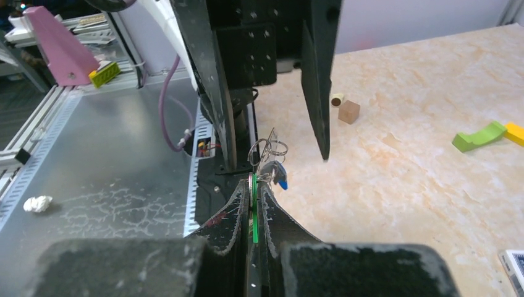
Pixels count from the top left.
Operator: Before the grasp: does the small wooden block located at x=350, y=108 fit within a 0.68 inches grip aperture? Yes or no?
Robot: no
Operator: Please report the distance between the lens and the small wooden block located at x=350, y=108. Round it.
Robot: 20 inches
